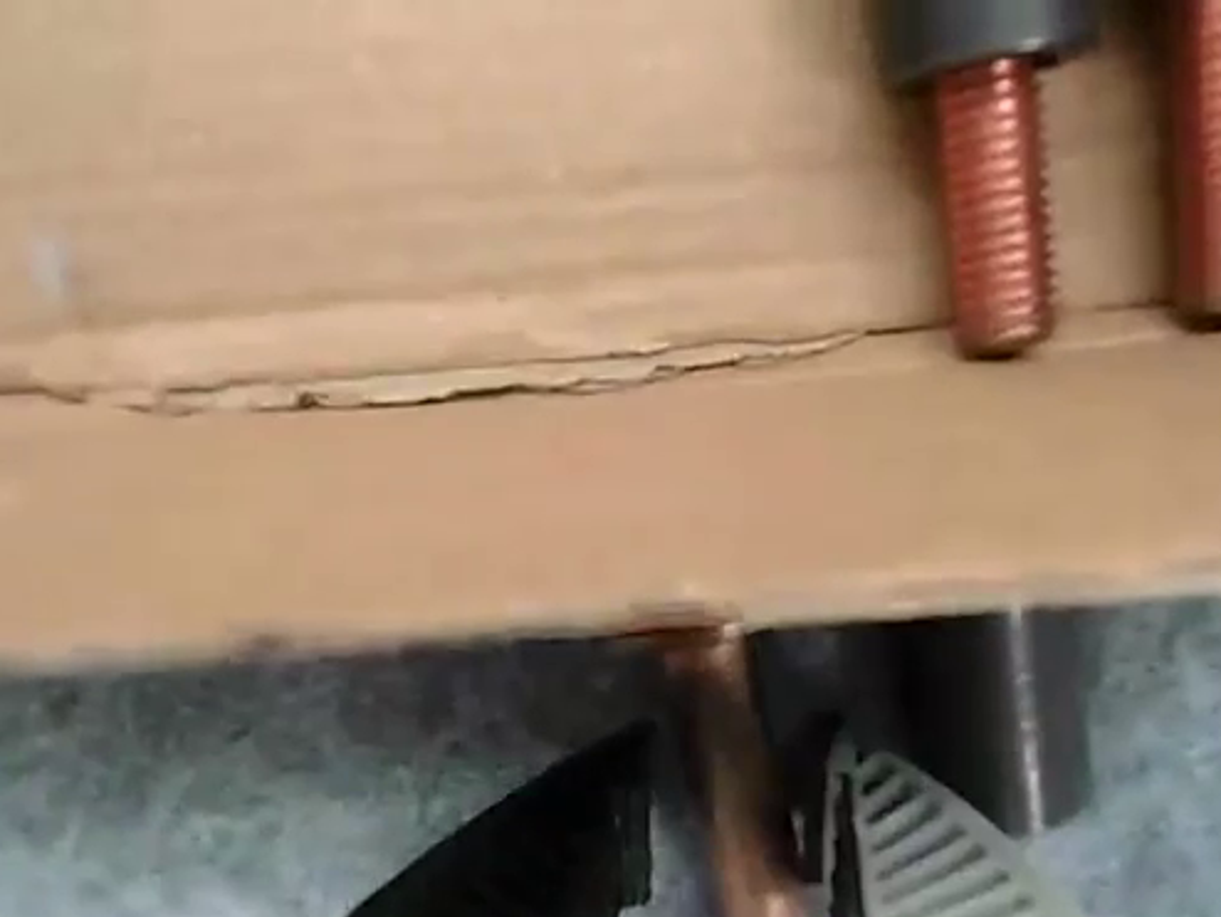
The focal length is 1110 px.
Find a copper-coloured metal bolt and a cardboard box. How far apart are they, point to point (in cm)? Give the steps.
Copper-coloured metal bolt: pixel (987, 105), depth: about 8.7 cm
Cardboard box: pixel (624, 236), depth: about 9.6 cm
Difference across the image: about 3.0 cm
Depth difference = 9.6 - 8.7 = 0.9 cm
Straight-line distance = sqrt(difference across the image^2 + depth difference^2) = sqrt(3.0^2 + 0.9^2) = 3.1 cm
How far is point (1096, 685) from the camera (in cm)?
10.9
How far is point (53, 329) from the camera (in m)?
0.097
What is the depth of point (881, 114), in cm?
9.4
